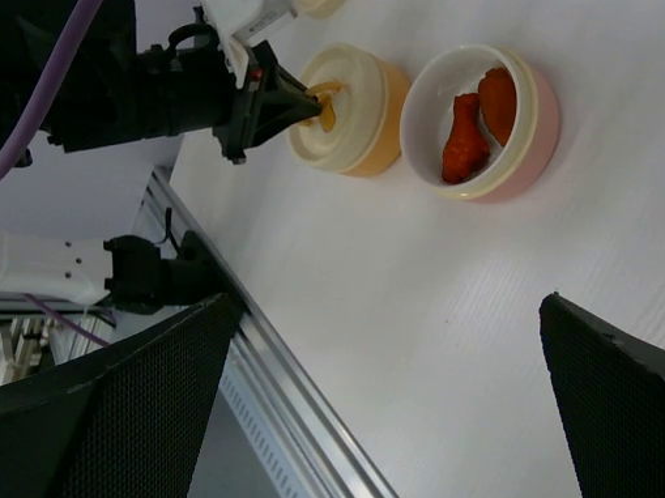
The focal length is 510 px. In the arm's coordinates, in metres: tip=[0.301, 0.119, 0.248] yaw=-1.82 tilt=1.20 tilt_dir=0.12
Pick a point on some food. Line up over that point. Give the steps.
Food: at (467, 147)
Where the gripper would land: (639, 314)
Error right in the picture: about -0.102 m
Error up in the picture: about 0.124 m
Picture right, in the arm's axes = (cos(yaw), sin(yaw)) = (cos(-1.82), sin(-1.82)) = (-0.247, -0.969)
Picture up, in the arm's axes = (-sin(yaw), cos(yaw)) = (0.969, -0.247)
Move = error right * picture right + error up * picture up = -0.102 * (-0.247, -0.969) + 0.124 * (0.969, -0.247) = (0.145, 0.068) m
Target = tip + move = (0.301, 0.119) + (0.145, 0.068) = (0.446, 0.187) m
Length of the move = sqrt(0.145^2 + 0.068^2) = 0.160 m
Lined up to begin with (within 0.02 m)? 0.160 >= 0.02, so no
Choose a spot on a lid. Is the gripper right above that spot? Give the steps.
Lid: at (333, 149)
Where the gripper would land: (639, 314)
Error right in the picture: about -0.223 m
Error up in the picture: about 0.142 m
Picture right, in the arm's axes = (cos(yaw), sin(yaw)) = (cos(-1.82), sin(-1.82)) = (-0.247, -0.969)
Picture up, in the arm's axes = (-sin(yaw), cos(yaw)) = (0.969, -0.247)
Move = error right * picture right + error up * picture up = -0.223 * (-0.247, -0.969) + 0.142 * (0.969, -0.247) = (0.193, 0.181) m
Target = tip + move = (0.301, 0.119) + (0.193, 0.181) = (0.494, 0.300) m
Length of the move = sqrt(0.193^2 + 0.181^2) = 0.265 m
Lined up (within 0.02 m)? 0.265 >= 0.02, so no
